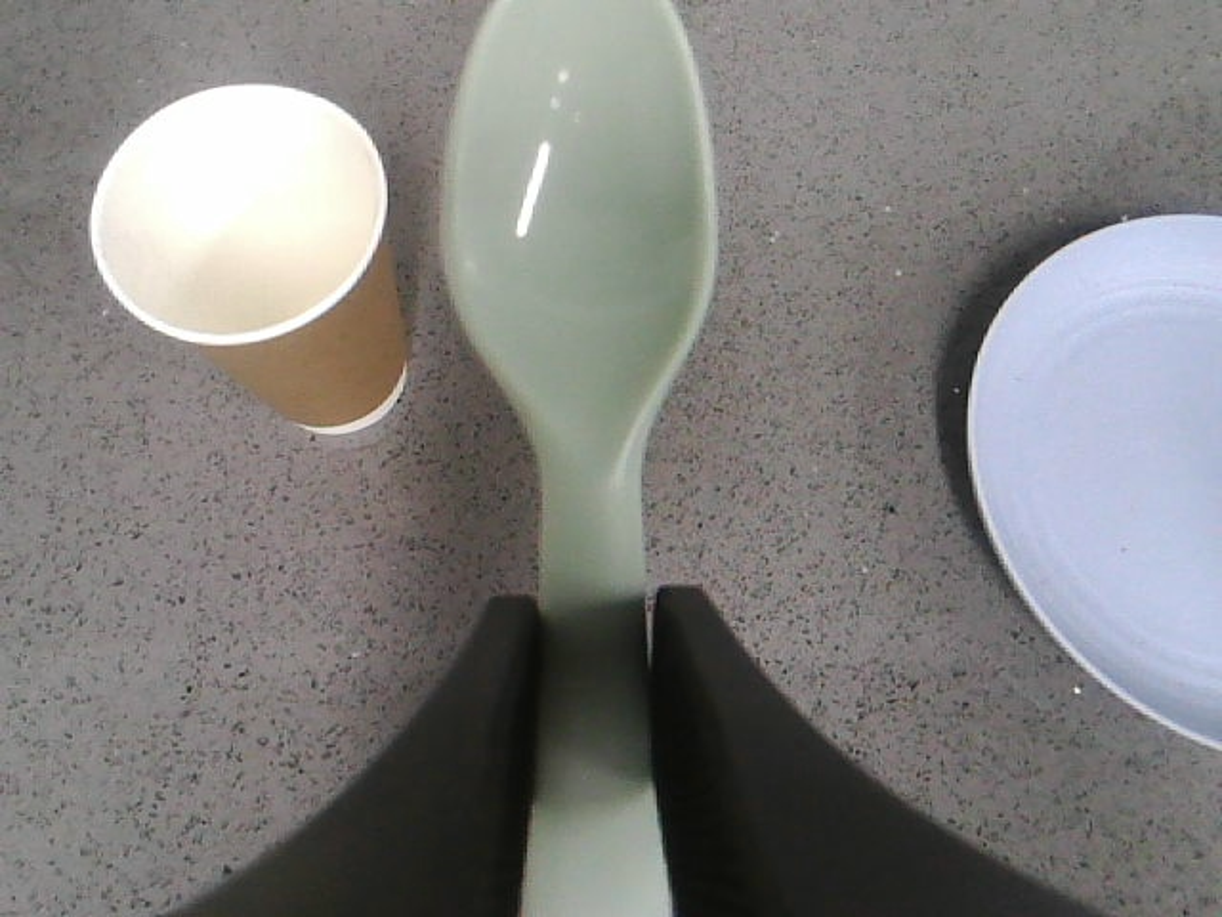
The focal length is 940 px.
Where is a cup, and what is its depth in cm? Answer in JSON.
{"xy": [258, 258], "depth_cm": 34.7}
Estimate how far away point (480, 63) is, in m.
0.146
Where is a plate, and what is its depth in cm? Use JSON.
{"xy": [1127, 480], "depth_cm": 38.1}
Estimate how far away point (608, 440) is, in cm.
12.5
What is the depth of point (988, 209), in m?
0.440
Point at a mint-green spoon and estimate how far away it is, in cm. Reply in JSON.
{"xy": [583, 251], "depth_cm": 14.9}
